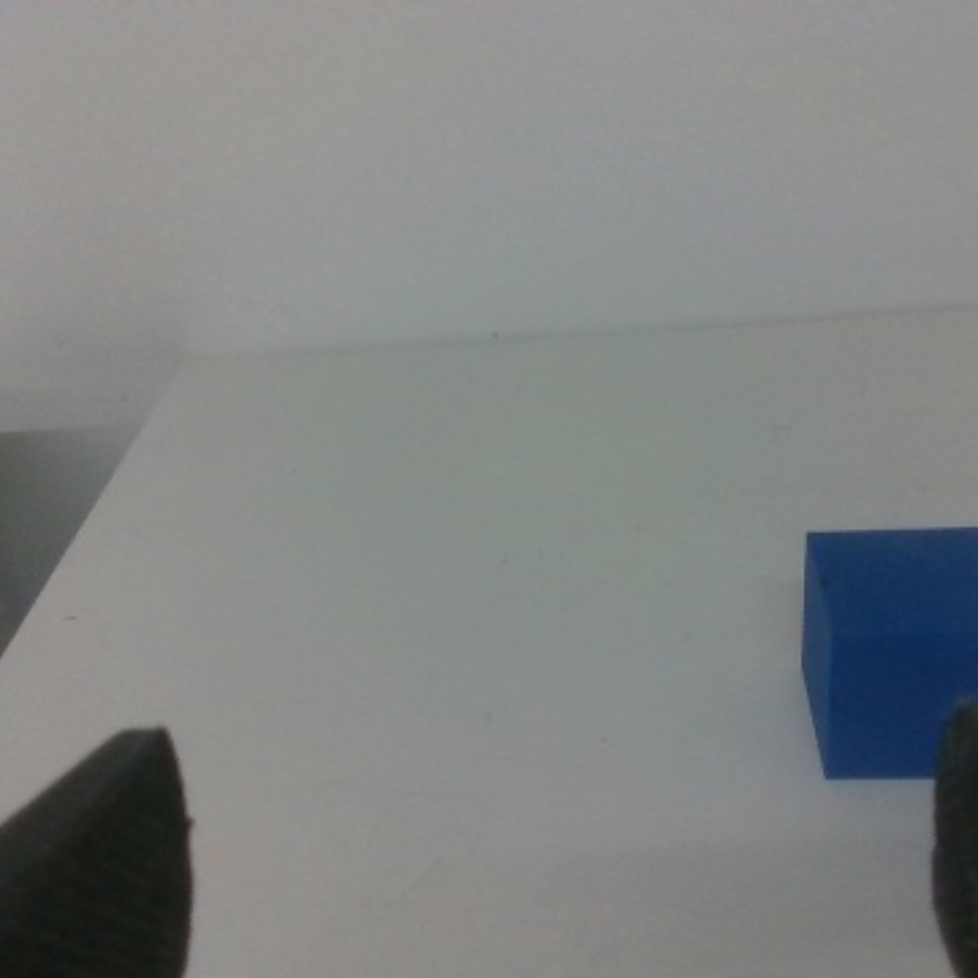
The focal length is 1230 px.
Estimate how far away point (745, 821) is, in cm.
33.0
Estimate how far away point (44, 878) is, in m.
0.089
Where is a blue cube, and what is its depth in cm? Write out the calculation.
Location: (916, 623)
Opposite edges: (913, 532), (920, 776)
Apparent size = √((920 - 913)² + (776 - 532)²) = 244 px
Physical size ≈ 6.6 cm
Depth = focal length × physical size / apparent size = 1230 × 6.6 / 244 = 33.3 cm
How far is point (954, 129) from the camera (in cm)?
57.9
